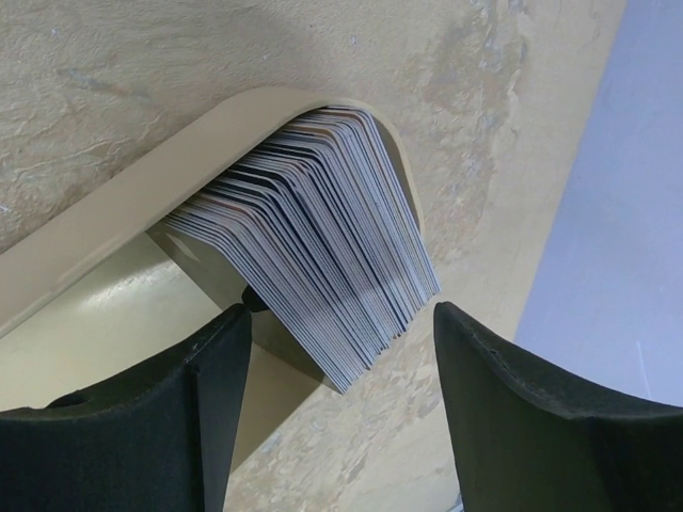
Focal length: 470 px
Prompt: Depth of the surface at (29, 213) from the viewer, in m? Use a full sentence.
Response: The estimated depth of the surface at (29, 213) from the camera is 0.134 meters.

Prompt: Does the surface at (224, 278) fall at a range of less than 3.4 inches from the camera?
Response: no

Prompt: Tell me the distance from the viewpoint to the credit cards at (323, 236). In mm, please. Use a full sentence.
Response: The credit cards at (323, 236) sits 131 millimeters from the camera.

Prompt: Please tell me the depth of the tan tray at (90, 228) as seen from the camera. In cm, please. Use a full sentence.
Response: Measured from the camera, the tan tray at (90, 228) is 11.9 centimeters away.

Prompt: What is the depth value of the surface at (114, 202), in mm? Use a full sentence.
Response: From the viewpoint of this photo, the surface at (114, 202) is 125 millimeters away.

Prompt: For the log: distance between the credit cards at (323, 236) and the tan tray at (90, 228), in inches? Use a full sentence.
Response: Going straight from the credit cards at (323, 236) to the tan tray at (90, 228) covers 2.4 inches.

